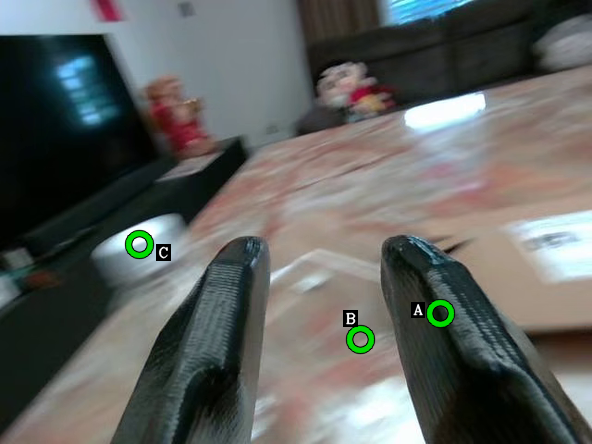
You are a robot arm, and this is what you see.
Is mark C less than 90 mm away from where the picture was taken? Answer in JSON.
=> {"result": false}
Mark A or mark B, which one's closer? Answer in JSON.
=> {"result": "mark A"}
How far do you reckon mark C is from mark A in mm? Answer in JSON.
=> {"result_mm": 141}
